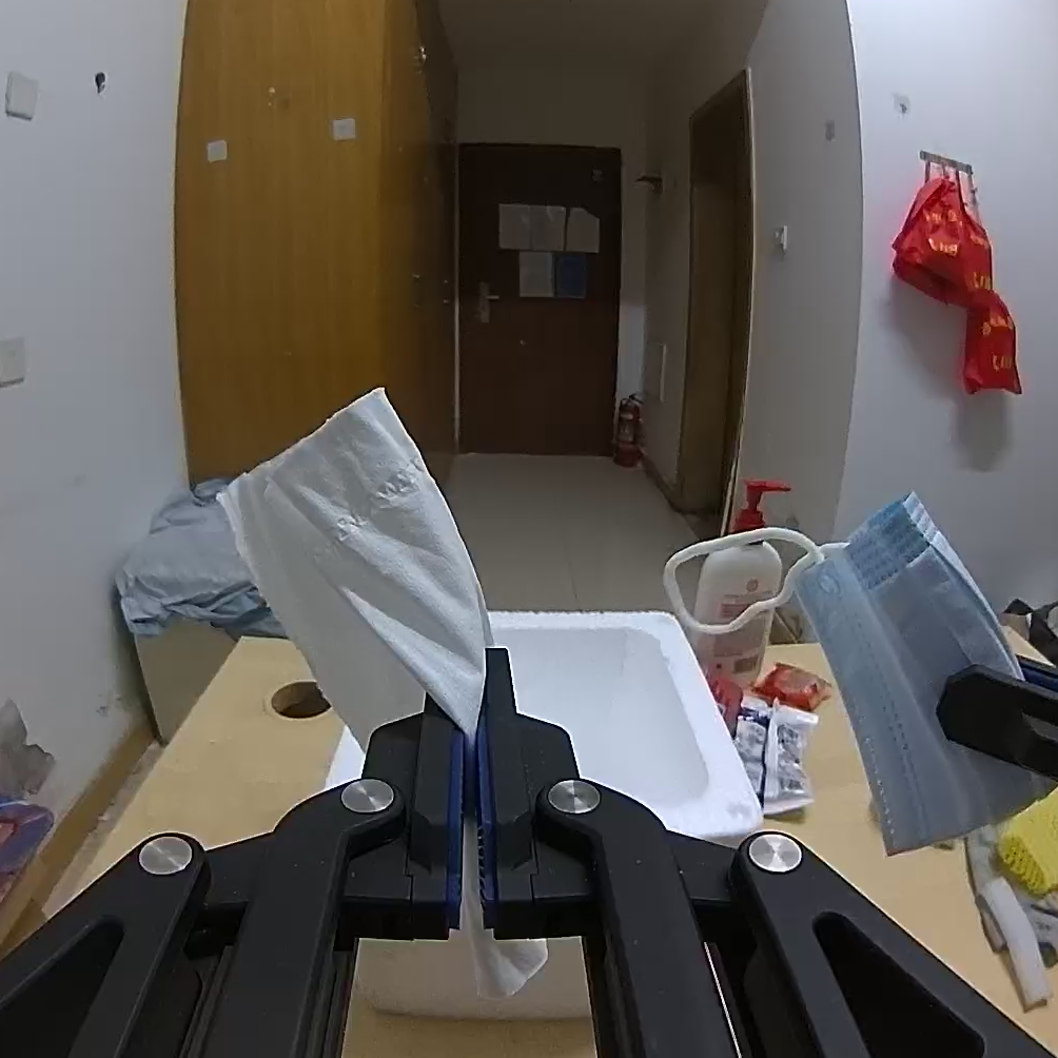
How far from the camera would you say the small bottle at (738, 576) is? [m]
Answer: Estimated at 0.517 m.
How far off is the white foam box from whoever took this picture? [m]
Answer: 0.369 m, roughly.
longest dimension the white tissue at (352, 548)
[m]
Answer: About 0.050 m, I think.
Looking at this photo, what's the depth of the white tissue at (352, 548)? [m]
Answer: It's 0.105 m away.
